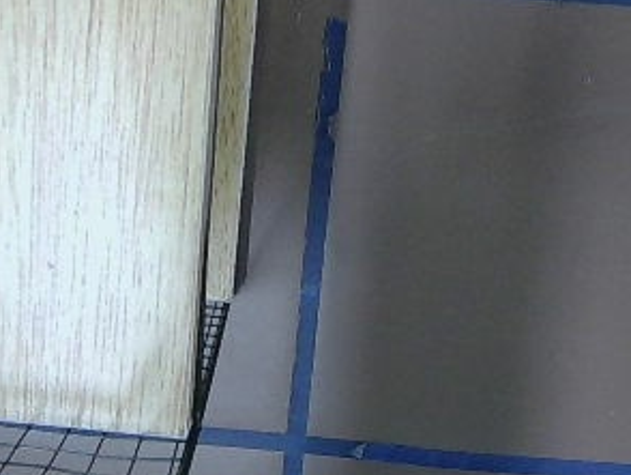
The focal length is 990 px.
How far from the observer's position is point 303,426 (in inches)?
20.30

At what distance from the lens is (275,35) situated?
0.463 metres

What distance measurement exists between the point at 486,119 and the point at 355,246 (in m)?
0.088

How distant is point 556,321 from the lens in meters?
0.501

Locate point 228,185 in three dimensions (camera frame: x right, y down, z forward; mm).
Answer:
(-40, -24, 450)

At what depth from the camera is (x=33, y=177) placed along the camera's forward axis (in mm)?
332

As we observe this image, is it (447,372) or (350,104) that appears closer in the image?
(350,104)

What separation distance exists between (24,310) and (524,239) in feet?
0.820

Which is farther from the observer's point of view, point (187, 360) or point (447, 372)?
point (447, 372)

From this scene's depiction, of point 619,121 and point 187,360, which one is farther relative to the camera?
point 619,121

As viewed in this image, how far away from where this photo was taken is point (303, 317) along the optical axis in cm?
50.0

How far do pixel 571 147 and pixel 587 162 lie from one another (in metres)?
0.011

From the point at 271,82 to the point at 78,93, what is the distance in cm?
15.2

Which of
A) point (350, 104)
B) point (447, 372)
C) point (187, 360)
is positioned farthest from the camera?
point (447, 372)

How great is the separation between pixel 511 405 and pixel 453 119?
0.151m

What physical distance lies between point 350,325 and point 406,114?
0.360 ft

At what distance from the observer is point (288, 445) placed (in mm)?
519

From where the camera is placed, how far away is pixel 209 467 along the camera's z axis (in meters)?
0.522

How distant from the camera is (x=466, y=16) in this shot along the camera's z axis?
462mm

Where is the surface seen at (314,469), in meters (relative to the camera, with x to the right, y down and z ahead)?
(-0.001, 0.121, 0.522)

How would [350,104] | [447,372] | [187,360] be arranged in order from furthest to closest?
[447,372] → [350,104] → [187,360]

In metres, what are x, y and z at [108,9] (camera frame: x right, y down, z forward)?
(-0.069, -0.076, 0.327)

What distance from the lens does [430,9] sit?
46.1cm
